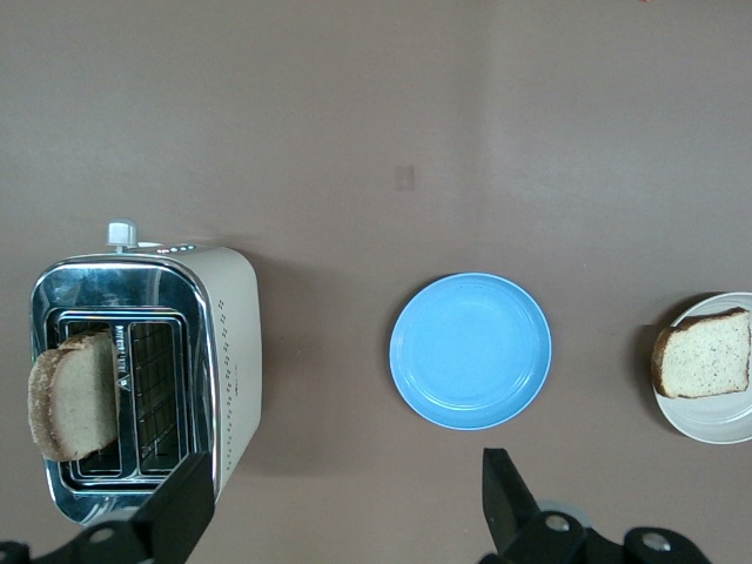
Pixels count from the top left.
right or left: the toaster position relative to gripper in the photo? Left.
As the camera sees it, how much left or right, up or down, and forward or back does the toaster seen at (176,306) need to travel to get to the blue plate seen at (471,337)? 0.28 meters to the right / 0.05 meters down / 0.19 meters forward.
